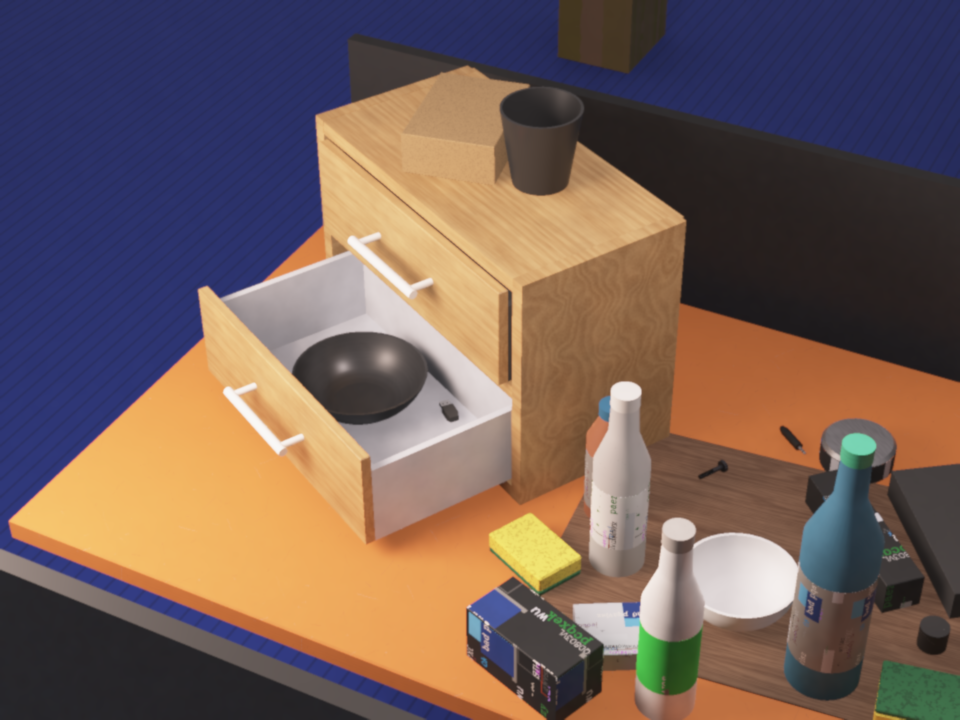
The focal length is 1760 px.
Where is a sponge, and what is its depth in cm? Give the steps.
Pixel: (535, 554)
Endpoints: (505, 526), (565, 581)
Size in pixels = √((565 - 505)² + (581 - 526)²) = 81 px
Actual size ≈ 9.2 cm
Distance from the camera = focal length × actual size / size in pixels = 1760 × 9.2 / 81 = 199.9 cm
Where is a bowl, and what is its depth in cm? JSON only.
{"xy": [362, 375], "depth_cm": 211.6}
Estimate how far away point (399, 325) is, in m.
2.153
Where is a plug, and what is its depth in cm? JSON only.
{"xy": [449, 411], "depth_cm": 205.4}
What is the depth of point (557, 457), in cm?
196.3
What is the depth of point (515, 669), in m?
1.728
